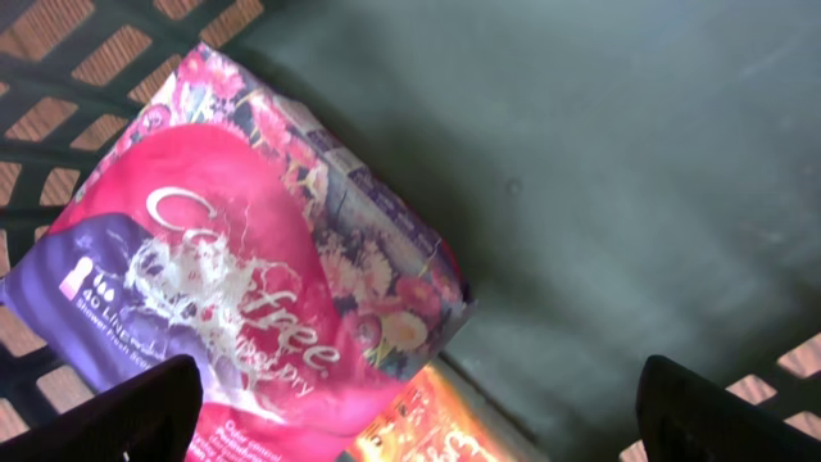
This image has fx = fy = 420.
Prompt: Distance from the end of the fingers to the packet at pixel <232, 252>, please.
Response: 7.1 cm.

